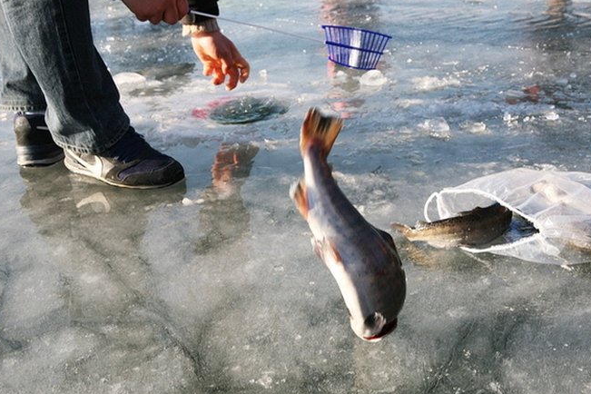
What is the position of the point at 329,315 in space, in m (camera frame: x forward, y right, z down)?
(2.03, 0.11, 0.40)

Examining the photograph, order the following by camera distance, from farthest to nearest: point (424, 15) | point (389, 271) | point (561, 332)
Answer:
point (424, 15)
point (561, 332)
point (389, 271)

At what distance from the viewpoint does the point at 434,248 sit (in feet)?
7.83

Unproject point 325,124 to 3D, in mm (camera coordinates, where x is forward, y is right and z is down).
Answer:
(1699, 85, -204)

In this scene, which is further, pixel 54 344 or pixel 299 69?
pixel 299 69

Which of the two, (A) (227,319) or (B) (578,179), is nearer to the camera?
(A) (227,319)

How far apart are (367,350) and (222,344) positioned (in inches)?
18.3

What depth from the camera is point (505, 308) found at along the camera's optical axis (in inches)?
79.4

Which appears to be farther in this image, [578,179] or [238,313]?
[578,179]

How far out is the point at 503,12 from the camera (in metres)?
6.74

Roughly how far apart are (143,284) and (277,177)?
1073mm

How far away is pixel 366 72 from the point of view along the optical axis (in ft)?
16.2

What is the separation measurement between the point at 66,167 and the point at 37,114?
34cm

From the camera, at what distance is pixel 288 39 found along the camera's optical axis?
624 cm

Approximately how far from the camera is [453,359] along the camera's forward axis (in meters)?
1.79

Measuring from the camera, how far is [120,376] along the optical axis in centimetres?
185

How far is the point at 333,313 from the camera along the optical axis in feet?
6.68

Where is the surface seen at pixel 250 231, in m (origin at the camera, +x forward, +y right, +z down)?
(2.63, -0.20, 0.15)

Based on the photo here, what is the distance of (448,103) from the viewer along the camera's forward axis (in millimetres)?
4011

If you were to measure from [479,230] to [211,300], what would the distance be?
42.3 inches

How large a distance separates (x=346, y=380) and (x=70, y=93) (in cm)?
197

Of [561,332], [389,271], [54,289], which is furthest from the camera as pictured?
[54,289]

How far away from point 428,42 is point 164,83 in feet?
8.25
